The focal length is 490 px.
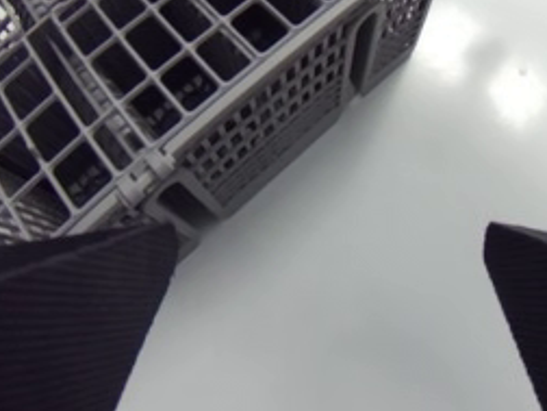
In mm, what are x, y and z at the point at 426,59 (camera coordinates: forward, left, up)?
(269, -89, 84)

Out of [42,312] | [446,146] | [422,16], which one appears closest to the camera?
[42,312]

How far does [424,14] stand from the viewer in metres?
0.23

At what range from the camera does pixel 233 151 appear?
0.19 metres

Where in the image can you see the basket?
[181,42]

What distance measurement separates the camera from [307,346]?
0.798 ft

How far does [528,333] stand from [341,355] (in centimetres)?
16.3

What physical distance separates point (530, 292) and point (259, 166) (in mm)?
158

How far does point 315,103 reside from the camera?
217mm

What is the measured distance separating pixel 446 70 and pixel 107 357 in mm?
249

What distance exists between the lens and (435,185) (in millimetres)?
254

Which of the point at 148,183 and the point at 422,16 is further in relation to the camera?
the point at 422,16

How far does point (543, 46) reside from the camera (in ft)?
0.87

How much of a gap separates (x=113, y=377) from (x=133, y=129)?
8.3cm

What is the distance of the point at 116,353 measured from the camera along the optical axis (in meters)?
0.09

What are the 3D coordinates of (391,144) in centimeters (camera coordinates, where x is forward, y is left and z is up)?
(26.0, -6.4, 3.2)

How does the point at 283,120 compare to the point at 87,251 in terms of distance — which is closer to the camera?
the point at 87,251

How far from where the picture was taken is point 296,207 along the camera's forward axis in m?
0.26
